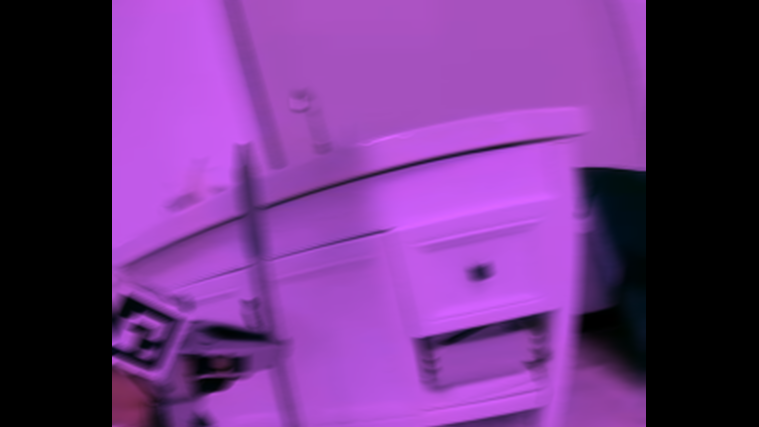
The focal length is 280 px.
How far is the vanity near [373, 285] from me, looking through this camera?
501 millimeters, roughly.
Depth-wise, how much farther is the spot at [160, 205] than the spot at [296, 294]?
The spot at [160, 205] sits 491 millimeters further back.
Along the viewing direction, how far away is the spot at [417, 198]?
It's 473 millimeters away.
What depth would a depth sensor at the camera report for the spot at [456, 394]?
Looks like 549 millimeters.
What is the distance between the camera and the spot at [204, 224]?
It's about 463 millimeters away.
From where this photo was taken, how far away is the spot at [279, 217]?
Roughly 488 millimeters.
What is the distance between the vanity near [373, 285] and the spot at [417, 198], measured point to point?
Somewhere around 174 millimeters.
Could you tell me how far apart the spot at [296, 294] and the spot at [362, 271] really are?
Roughly 140 millimeters.
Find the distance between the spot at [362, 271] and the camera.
Somewhere near 497 millimeters.
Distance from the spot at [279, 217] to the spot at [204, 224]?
Approximately 142 millimeters.
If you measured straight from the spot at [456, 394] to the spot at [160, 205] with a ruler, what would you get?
Approximately 1283 millimeters.
